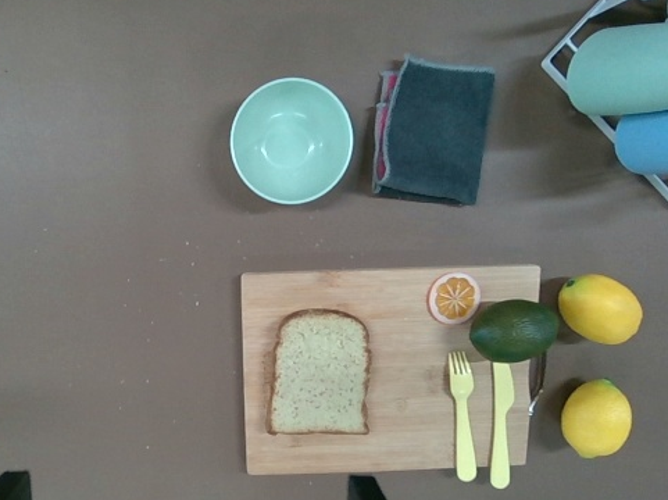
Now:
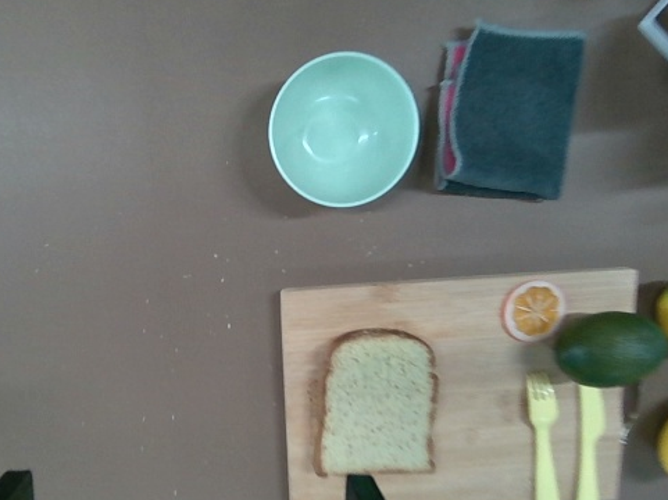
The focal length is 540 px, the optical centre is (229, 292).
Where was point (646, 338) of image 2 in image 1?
[537, 320]
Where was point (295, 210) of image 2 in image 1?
[255, 206]
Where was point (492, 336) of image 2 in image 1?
[419, 319]
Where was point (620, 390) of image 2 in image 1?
[527, 369]
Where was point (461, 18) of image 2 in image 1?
[395, 52]
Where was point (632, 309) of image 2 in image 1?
[535, 299]
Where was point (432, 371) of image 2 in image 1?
[366, 346]
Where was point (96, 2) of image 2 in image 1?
[93, 28]
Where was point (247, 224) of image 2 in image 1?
[215, 217]
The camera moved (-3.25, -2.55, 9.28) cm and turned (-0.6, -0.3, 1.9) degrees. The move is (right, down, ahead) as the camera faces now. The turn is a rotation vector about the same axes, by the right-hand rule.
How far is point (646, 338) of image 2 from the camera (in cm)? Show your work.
Match in image 1: (537, 320)
Lens distortion: small
With the camera's turn undone = (537, 320) rotated by (0.6, 0.3, -1.9) degrees = (541, 304)
Disparity in x = 541 - 646 = -105 px
Pixels from centre = 541 - 229 = 312 px
Depth = (focal length * move right - pixels from centre * move ahead) / disparity = (540 * (-3.25) - 312 * 9.28) / (-105) = (-1755 - 2895.36) / (-105) = -4650.36 / (-105) = 44.3 cm
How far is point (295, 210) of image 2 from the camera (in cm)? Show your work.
Match in image 1: (255, 206)
Lens distortion: small
With the camera's turn undone = (255, 206) rotated by (0.6, 0.3, -1.9) degrees = (255, 199)
Disparity in x = 255 - 295 = -40 px
Pixels from centre = 255 - 229 = 26 px
Depth = (focal length * move right - pixels from centre * move ahead) / disparity = (540 * (-3.25) - 26 * 9.28) / (-40) = (-1755 - 241.28) / (-40) = -1996.28 / (-40) = 49.9 cm
